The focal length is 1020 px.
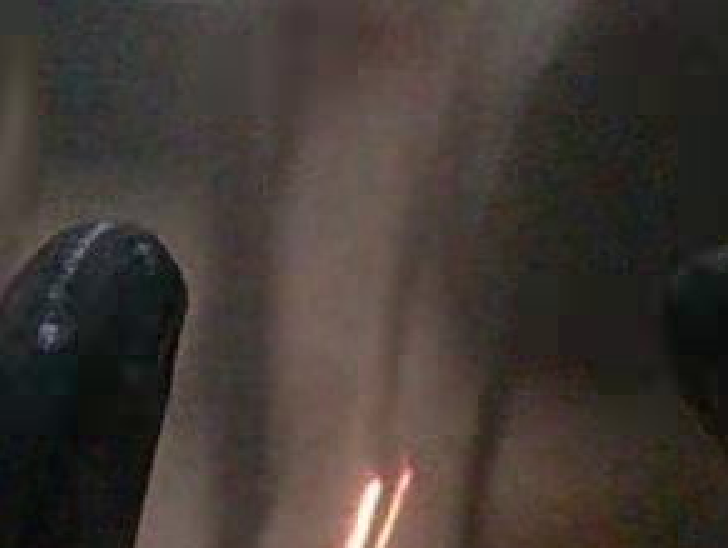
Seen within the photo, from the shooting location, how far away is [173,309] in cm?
10.1

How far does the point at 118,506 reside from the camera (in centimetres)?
8.2

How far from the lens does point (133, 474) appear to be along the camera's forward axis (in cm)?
8.8

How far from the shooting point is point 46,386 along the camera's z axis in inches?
2.80

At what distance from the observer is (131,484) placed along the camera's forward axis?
0.289ft
